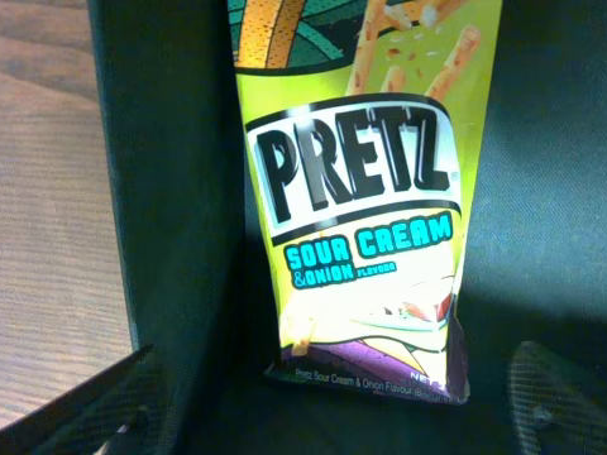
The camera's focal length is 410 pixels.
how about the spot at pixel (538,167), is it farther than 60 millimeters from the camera yep
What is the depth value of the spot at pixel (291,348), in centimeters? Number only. 14.5
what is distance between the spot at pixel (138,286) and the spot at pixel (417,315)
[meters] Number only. 0.081
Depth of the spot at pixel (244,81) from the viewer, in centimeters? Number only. 12.4
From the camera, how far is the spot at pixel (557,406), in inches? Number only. 2.7
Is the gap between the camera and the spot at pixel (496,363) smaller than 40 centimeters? yep
